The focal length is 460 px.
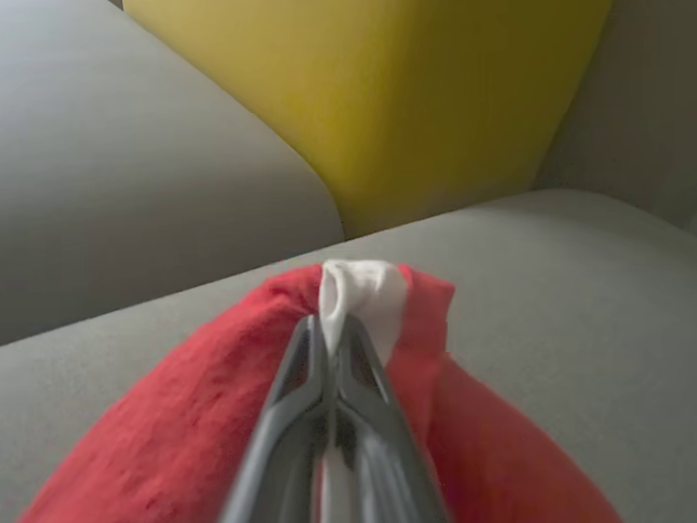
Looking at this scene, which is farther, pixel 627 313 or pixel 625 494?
pixel 627 313

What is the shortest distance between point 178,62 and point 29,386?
2.267 feet

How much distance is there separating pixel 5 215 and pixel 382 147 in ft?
1.260

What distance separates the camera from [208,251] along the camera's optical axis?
0.463 meters

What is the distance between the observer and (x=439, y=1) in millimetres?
459

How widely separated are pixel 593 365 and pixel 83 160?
1.590 ft

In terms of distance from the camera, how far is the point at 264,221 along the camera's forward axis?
0.505 meters

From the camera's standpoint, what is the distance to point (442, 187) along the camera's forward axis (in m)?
0.587

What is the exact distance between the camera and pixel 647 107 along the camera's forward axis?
59.2 centimetres

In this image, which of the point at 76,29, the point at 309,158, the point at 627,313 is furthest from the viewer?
the point at 76,29

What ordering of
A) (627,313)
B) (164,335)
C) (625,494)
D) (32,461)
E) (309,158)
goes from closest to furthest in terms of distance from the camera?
(32,461) → (625,494) → (164,335) → (627,313) → (309,158)

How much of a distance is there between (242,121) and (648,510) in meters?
0.580

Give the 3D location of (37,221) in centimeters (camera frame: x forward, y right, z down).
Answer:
(38.5, -27.1, -3.5)

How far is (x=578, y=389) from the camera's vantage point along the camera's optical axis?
28.1 centimetres

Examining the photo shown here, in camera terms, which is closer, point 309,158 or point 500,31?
point 500,31

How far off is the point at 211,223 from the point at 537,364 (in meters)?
0.332

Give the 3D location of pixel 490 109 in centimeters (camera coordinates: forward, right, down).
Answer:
(55.3, 16.6, -17.7)

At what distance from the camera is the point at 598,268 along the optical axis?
1.335ft

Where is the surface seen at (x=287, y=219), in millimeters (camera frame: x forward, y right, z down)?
(525, -70, -48)

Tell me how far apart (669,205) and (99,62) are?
81.6 cm

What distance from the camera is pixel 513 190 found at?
0.685 m

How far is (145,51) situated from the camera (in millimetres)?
758

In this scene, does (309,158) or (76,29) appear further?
(76,29)
